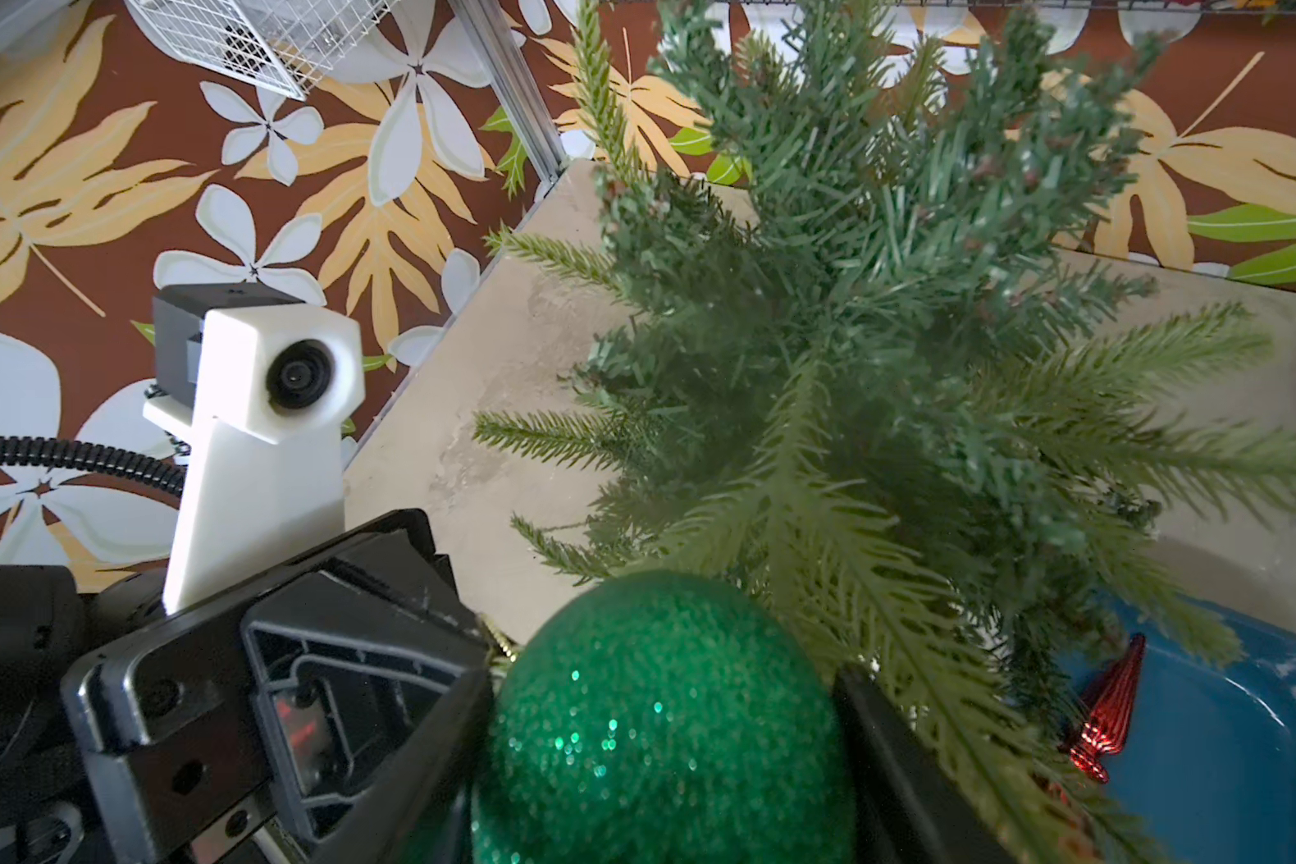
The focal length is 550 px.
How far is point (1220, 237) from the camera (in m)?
0.446
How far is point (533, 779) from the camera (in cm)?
7.0
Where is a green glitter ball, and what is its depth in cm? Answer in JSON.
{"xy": [666, 768], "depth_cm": 6.8}
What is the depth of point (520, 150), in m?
0.773
